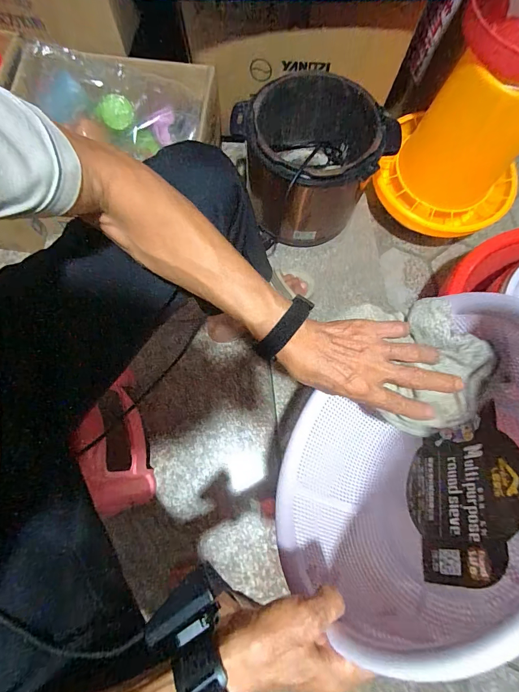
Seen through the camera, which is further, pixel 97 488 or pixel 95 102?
pixel 95 102

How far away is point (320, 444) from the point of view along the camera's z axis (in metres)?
0.49

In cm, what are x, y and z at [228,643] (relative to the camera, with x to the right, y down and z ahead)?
(-2.4, 22.7, 26.7)

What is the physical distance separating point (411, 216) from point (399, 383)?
0.65 meters

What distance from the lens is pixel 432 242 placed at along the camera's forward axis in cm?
94.6

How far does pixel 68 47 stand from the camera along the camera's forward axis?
29.84 inches

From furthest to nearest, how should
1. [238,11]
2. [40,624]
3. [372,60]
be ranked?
[372,60] → [238,11] → [40,624]

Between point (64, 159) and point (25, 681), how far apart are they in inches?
17.01

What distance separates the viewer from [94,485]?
55.1cm

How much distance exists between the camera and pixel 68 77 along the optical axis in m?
0.76

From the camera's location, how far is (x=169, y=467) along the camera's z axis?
0.77m

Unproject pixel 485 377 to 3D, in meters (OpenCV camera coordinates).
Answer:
(0.230, 0.032, 0.355)

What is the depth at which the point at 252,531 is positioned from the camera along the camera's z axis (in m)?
0.74

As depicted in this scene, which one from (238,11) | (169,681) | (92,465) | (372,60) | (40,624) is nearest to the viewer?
(169,681)

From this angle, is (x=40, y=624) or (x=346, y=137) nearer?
(x=40, y=624)

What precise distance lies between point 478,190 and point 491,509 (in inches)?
26.73

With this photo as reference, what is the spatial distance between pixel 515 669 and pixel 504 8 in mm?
1199

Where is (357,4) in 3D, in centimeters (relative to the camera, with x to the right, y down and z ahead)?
(17.4, -60.9, 62.1)

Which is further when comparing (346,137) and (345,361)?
(346,137)

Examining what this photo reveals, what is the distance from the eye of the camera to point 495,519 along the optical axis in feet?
1.09

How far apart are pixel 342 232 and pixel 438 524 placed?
70.2cm

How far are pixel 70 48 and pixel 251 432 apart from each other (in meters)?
0.93

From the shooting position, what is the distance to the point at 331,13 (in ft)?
2.10
